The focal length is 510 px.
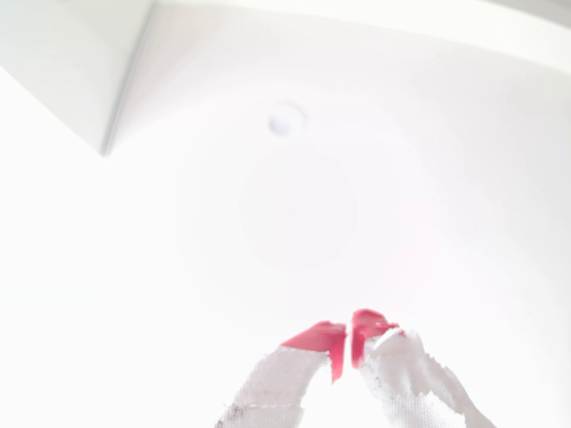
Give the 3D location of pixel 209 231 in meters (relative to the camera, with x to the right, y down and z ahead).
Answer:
(-0.054, 0.013, 0.357)

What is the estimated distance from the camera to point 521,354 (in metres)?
0.335

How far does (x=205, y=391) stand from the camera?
0.337 m

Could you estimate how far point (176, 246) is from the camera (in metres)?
0.357

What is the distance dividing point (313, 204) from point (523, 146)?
0.175 meters

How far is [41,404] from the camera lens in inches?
13.31

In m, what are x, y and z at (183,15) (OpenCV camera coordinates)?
(-0.088, -0.169, 0.390)

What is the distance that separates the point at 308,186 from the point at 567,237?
0.211 m

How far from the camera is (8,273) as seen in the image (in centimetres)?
35.4

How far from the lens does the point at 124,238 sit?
35.8 cm

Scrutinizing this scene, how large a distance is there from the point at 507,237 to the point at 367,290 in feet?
0.377

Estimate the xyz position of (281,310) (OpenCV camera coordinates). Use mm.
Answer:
(-3, 67, 346)

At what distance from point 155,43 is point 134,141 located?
0.289 feet

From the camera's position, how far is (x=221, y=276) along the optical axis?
1.154ft

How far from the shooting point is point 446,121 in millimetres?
366

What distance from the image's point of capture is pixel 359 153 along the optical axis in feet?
1.190

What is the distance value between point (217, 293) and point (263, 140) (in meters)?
0.115

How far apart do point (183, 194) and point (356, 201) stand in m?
0.124
